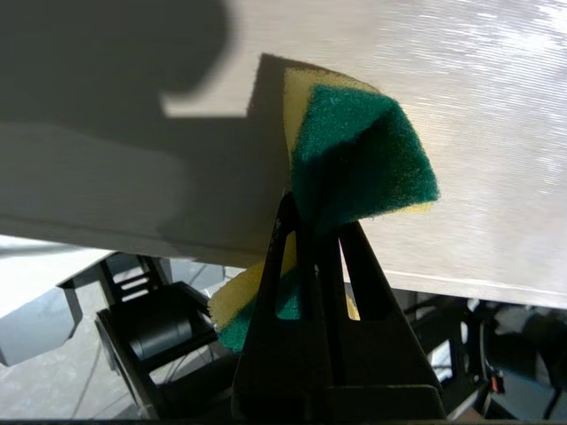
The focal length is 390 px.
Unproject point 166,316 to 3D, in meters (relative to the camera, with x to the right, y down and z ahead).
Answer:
(-0.206, 0.183, 0.672)

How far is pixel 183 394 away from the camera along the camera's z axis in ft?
1.31

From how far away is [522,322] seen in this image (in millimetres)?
448

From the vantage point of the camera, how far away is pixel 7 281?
18.7 centimetres

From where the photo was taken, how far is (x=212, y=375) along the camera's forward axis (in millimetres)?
427

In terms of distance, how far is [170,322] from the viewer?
672mm

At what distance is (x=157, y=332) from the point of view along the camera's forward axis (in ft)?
2.13

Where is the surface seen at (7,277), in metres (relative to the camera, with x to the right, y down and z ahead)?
(-0.137, 0.032, 0.187)

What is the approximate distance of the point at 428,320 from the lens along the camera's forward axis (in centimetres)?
45.0

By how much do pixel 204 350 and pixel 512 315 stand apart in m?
0.39

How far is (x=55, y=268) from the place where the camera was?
0.652ft

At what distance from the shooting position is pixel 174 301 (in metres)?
0.70

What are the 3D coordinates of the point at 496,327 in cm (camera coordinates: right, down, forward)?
(25.8, 14.0, 46.4)
